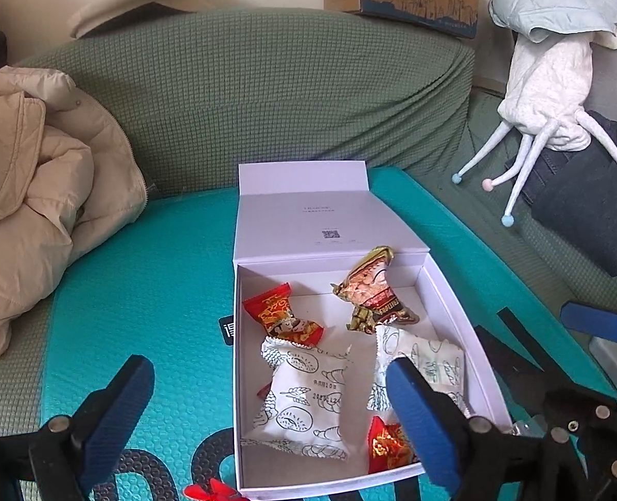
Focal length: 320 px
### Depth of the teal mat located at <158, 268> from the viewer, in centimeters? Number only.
38.2

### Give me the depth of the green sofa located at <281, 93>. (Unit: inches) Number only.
19.2

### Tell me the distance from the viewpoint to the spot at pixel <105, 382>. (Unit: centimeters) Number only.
25.0

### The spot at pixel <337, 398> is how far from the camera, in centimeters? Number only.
23.1

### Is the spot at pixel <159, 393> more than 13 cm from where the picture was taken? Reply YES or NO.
YES

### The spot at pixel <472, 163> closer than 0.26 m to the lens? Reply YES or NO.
NO

